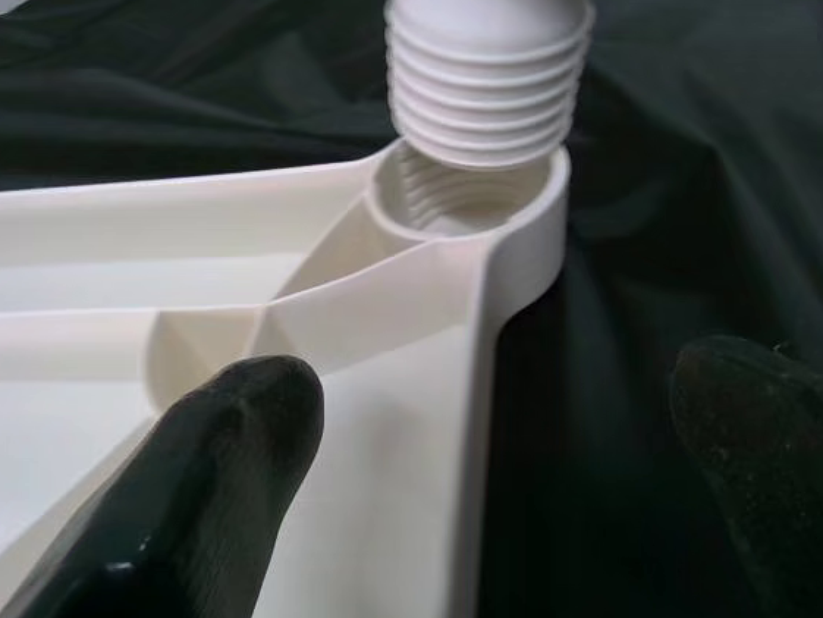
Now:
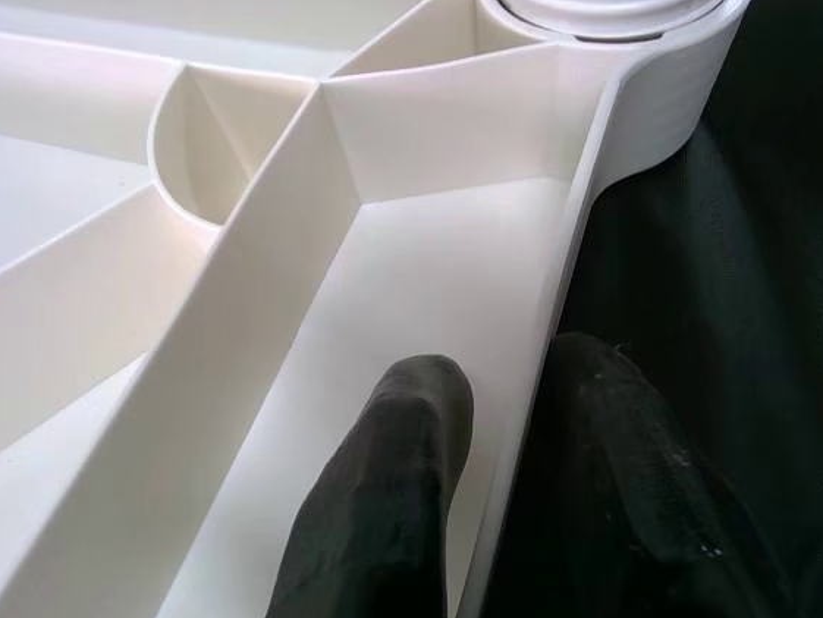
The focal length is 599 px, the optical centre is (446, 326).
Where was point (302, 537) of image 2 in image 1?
on the gripper
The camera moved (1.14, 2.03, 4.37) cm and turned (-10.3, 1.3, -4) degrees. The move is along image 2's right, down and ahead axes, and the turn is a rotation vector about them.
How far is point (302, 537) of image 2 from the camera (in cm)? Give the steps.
Match in image 1: it moves with the camera, so can't triangulate
Estimated depth ≈ 6.2 cm
